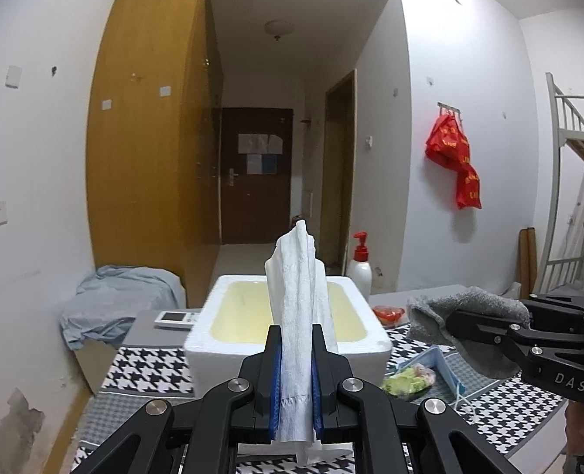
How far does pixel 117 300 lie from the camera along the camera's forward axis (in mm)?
1032

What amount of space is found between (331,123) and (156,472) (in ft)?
10.071

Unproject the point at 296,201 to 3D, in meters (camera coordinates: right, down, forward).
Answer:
(0.072, -0.546, 4.055)

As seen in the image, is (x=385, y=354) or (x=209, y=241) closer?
(x=385, y=354)

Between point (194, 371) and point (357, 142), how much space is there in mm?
2187

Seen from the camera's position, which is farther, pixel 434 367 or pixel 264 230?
pixel 264 230

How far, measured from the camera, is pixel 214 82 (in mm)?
2486

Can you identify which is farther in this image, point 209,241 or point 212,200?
point 212,200

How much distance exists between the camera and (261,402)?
0.069m

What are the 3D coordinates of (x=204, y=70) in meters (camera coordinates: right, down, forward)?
(-0.695, -1.356, 1.780)

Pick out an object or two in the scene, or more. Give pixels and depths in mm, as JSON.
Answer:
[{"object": "folded white tissue", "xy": [298, 300], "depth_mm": 114}, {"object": "remote", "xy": [176, 318], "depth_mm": 506}, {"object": "sock", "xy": [481, 301], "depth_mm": 136}, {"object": "white foam box", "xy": [205, 344], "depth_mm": 201}]

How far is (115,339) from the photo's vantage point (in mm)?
880

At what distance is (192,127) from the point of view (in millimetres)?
1626

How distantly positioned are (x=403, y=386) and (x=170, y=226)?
53.02 inches

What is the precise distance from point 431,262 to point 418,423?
175.9cm

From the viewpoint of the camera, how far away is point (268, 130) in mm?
3733

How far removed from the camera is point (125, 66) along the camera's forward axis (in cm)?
107.2

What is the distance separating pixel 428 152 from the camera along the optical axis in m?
1.364
